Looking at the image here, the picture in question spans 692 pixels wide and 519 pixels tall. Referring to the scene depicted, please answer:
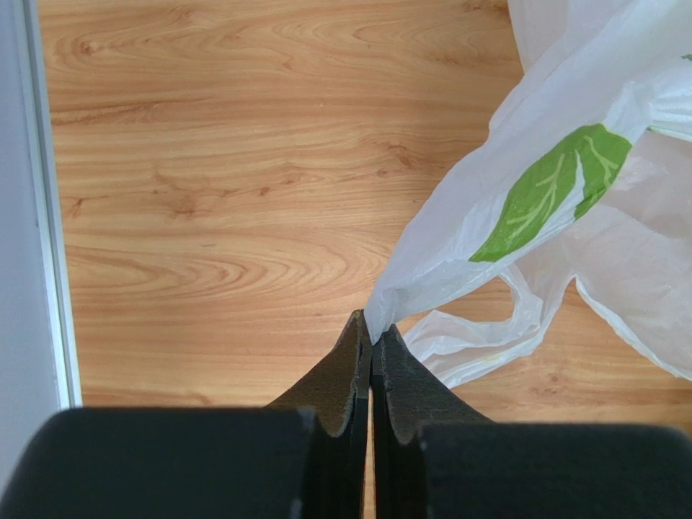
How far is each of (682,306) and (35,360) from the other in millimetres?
561

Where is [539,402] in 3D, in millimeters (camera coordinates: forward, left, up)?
(381, -163, -120)

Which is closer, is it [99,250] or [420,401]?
[420,401]

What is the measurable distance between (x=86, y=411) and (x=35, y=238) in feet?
1.598

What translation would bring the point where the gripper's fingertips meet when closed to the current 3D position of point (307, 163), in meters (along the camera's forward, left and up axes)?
(0.231, 0.039, 0.097)

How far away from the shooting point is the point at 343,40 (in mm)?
363

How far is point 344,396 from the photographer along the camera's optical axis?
0.083m

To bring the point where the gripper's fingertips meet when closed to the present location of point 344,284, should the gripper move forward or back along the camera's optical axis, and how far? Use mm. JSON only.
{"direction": "forward", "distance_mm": 240}

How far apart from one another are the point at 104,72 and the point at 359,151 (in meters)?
0.217

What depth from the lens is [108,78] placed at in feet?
1.281

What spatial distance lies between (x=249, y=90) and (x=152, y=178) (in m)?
0.109

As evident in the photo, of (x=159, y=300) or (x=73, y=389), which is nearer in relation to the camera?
(x=159, y=300)

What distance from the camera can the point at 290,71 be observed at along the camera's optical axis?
371 mm

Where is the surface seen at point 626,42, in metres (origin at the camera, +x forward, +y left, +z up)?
(0.154, -0.096, 0.074)

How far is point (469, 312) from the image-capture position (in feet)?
1.240

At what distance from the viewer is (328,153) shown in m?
0.376

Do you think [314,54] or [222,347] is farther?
[222,347]

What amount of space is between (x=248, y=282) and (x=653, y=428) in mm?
381

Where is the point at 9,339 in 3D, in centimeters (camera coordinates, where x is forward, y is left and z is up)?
(43.8, 30.4, -7.2)

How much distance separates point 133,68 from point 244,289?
0.653ft

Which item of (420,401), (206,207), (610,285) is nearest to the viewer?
(420,401)

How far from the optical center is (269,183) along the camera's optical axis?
0.386 m

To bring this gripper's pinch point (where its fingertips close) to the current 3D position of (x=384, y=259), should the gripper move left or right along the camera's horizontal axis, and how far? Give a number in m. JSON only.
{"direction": "right", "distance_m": 0.023}

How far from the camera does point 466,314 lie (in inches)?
14.90

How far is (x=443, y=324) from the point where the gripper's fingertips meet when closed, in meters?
0.234

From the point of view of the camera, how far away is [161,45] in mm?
381

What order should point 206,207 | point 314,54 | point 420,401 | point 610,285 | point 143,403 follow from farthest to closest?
point 143,403 → point 206,207 → point 314,54 → point 610,285 → point 420,401
